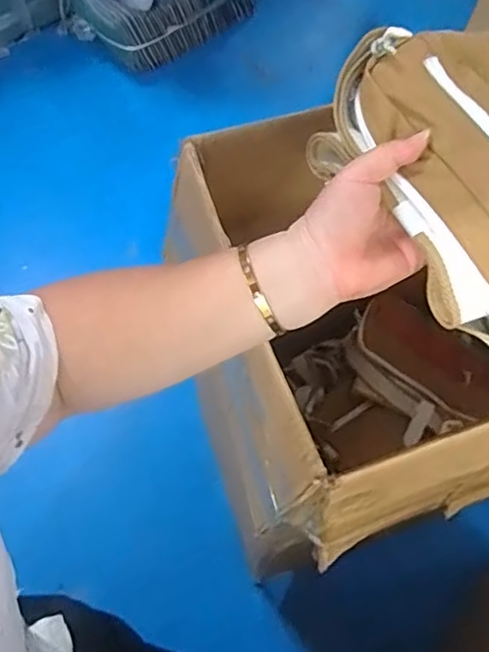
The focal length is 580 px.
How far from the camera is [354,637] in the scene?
127.4 centimetres

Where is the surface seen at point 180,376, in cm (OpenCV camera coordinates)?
(-4.5, 3.2, 41.2)

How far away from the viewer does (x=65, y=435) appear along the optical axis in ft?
3.85

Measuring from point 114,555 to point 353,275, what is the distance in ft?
3.21

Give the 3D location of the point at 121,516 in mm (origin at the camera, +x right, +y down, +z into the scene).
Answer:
(-241, 358, 1188)

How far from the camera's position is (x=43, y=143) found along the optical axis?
5.815 ft

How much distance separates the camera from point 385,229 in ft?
1.29

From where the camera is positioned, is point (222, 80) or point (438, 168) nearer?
point (438, 168)

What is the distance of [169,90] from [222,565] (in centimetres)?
132.1

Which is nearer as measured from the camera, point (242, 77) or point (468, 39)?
point (468, 39)

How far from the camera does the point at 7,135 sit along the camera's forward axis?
1740 mm

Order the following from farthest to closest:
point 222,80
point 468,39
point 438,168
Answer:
1. point 222,80
2. point 468,39
3. point 438,168

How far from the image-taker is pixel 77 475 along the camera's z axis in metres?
1.18

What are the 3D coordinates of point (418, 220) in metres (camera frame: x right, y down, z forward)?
(0.111, -0.070, 0.373)

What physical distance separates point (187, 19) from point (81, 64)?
1.240 feet

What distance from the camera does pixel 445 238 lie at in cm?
37.0

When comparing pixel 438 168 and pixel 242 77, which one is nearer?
pixel 438 168

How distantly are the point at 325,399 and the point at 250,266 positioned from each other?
0.74 metres

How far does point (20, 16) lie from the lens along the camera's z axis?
169.0cm

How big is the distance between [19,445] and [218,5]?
1.65 m

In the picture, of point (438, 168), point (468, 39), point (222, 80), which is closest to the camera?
point (438, 168)

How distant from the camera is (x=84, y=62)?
5.674 feet

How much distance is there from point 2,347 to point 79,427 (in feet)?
2.83
